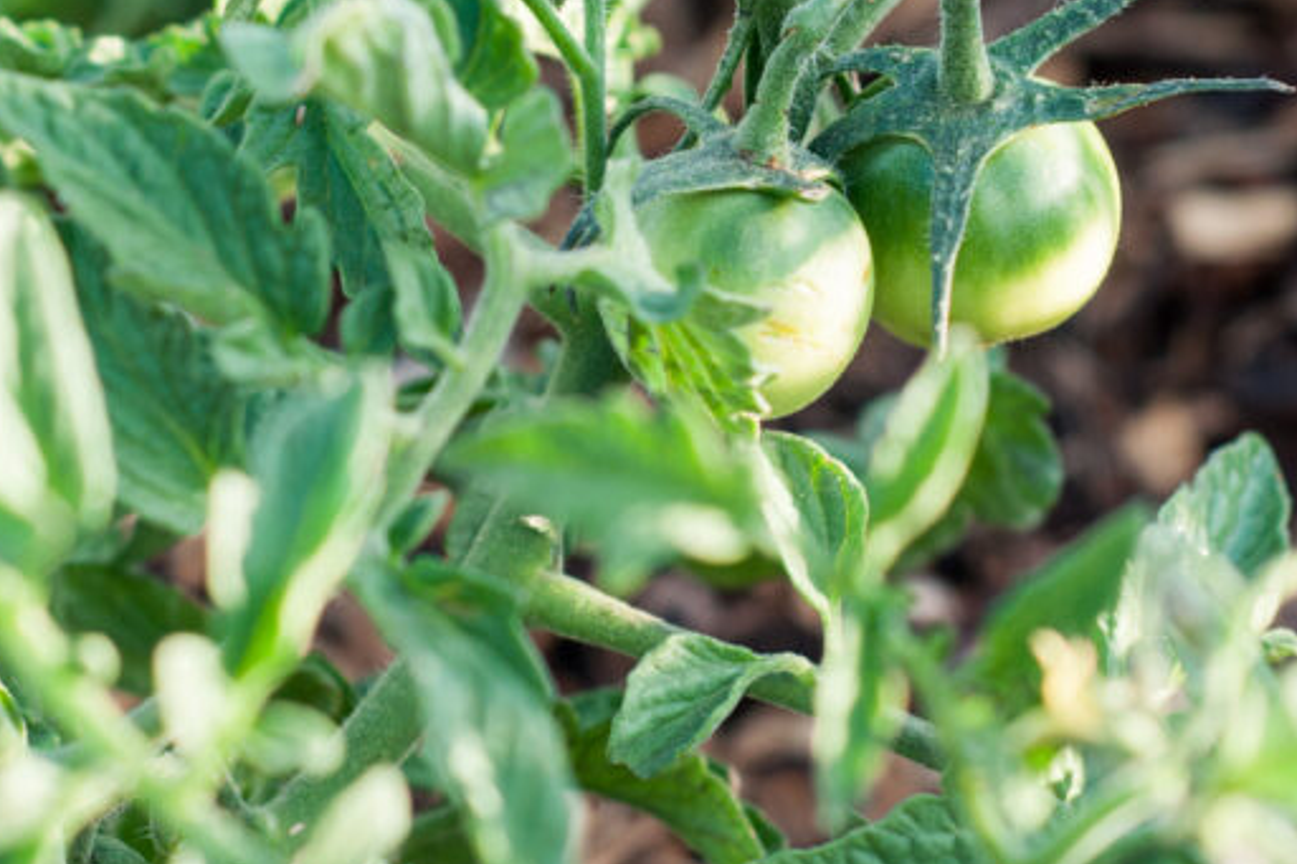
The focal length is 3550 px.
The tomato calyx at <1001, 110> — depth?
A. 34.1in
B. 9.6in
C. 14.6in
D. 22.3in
C
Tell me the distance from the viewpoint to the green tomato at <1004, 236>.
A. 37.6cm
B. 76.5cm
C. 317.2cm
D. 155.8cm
A
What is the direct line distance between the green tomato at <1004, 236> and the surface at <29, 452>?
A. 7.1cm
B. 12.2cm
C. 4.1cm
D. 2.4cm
B
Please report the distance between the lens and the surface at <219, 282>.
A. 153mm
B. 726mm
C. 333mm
C
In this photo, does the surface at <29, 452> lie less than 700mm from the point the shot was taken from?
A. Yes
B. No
A
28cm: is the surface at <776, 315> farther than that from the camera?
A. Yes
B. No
A
